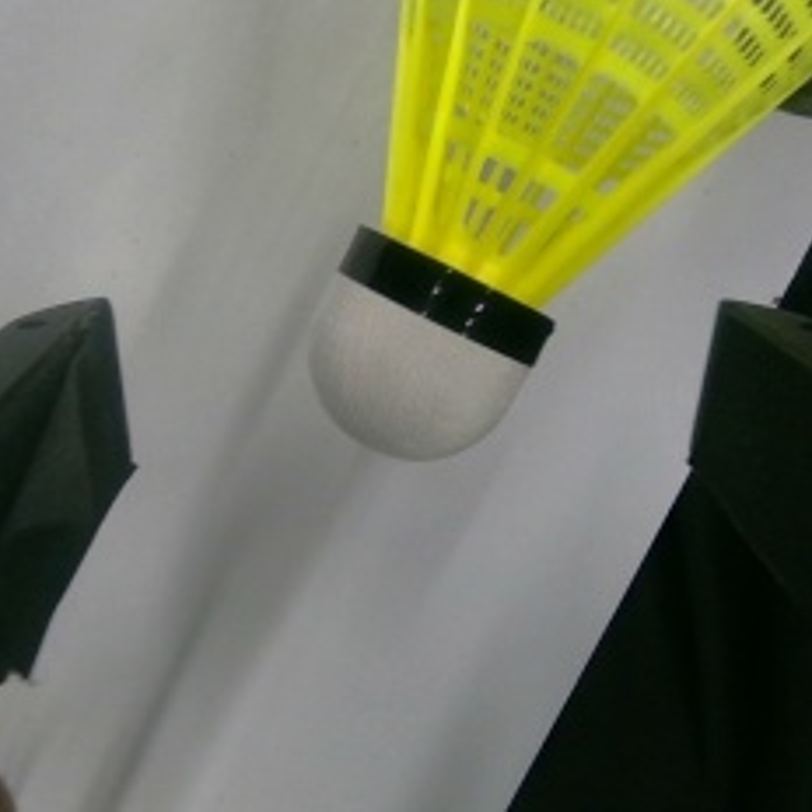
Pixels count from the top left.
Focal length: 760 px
- If this photo were flipped left to right, which half would the yellow shuttlecock appear in, right or left?
a: left
b: right
- a
- If the photo were cut along a vertical line running between the white cork and the yellow shuttlecock, which piece would hold the yellow shuttlecock, the right or left one?
a: left
b: right
- b
- With a dark bar growing down from the image's top, would the yellow shuttlecock stay uncovered longer than the white cork?
a: yes
b: no
- b
- Ranking the objects by how close they appear to the image's bottom edge, closest first, does the yellow shuttlecock rank above the white cork?
a: no
b: yes
- a
